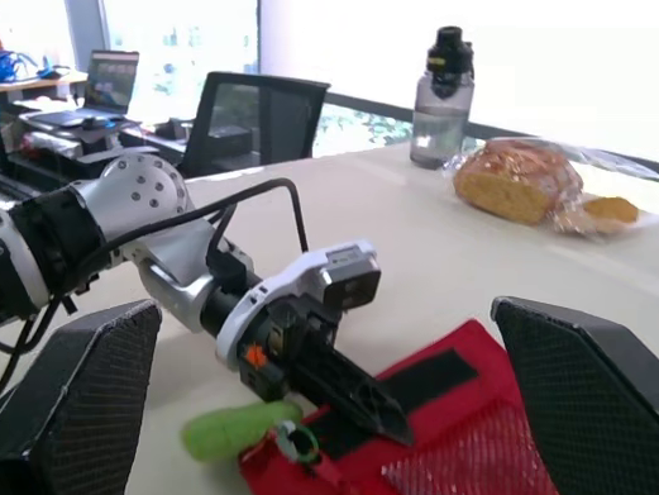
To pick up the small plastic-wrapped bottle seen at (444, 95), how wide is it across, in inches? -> 3 inches.
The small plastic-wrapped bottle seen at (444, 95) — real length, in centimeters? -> 19 centimeters.
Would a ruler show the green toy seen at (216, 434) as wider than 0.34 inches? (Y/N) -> Y.
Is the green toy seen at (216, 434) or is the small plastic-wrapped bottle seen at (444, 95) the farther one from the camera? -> The small plastic-wrapped bottle.
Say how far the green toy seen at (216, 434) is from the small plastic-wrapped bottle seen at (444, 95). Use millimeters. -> 629 millimeters.
